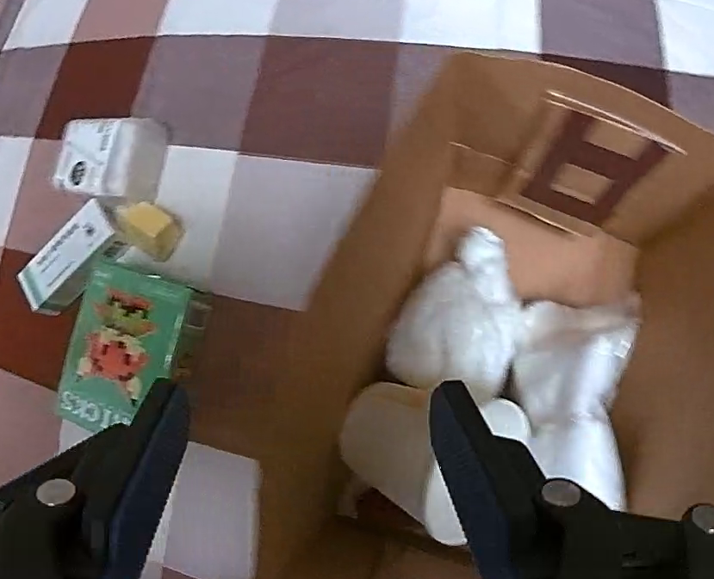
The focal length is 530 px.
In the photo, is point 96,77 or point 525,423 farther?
point 96,77

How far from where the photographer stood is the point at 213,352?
1.134 ft

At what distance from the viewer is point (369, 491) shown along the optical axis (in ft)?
1.01

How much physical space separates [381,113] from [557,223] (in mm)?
139

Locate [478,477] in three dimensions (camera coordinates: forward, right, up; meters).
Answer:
(0.096, 0.024, -0.036)

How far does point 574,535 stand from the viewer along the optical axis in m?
0.07

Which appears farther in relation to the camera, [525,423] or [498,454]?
[525,423]

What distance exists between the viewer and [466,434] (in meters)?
0.10

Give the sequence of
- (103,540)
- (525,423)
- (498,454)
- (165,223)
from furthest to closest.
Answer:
(165,223) > (525,423) > (498,454) > (103,540)

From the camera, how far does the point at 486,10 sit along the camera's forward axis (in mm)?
348

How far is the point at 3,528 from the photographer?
0.07 m

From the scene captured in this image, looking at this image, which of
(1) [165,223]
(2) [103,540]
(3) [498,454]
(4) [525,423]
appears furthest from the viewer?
(1) [165,223]

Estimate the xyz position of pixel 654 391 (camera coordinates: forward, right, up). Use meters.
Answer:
(0.231, 0.148, -0.053)

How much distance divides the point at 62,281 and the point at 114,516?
31.7cm

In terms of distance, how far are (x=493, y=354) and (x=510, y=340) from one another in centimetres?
1.5

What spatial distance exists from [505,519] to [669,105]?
35.5cm

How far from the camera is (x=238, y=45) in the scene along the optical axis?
0.37 metres

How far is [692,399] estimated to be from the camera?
19.2cm

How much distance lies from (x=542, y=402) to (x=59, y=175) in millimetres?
358

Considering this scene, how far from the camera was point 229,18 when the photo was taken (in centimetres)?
37.1

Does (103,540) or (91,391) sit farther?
(91,391)

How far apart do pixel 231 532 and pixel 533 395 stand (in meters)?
0.22

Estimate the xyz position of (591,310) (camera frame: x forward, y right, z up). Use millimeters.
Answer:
(293, 139, -14)
